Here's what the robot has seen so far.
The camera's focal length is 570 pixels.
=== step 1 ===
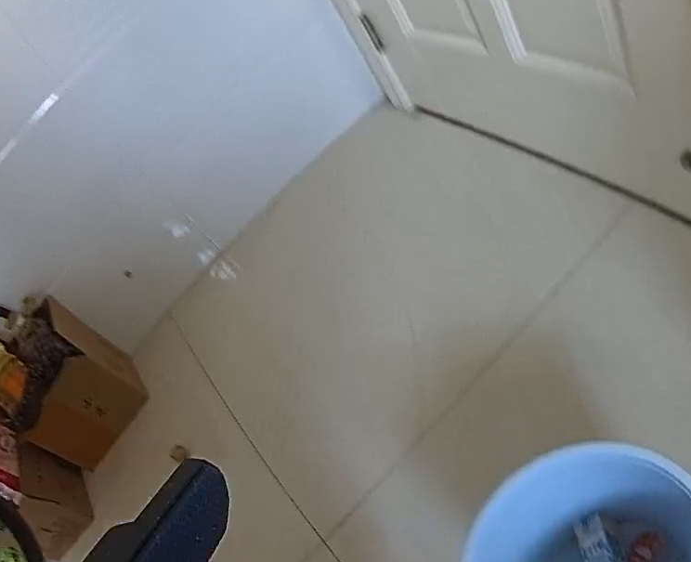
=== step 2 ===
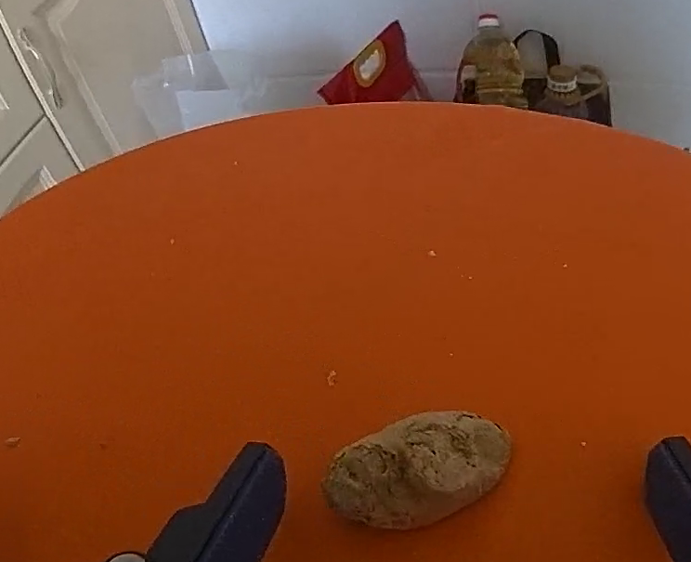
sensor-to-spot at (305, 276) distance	17.1 cm.
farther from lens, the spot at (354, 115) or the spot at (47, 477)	The spot at (354, 115).
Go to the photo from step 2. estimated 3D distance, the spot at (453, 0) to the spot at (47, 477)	94.0 cm.
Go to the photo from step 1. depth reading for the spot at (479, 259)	106.3 cm.
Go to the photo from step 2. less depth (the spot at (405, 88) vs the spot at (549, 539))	The spot at (549, 539).
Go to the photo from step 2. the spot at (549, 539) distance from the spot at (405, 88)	96.4 cm.
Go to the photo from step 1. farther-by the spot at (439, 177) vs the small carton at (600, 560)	66.0 cm.
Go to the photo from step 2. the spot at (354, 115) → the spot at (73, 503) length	16.9 cm.
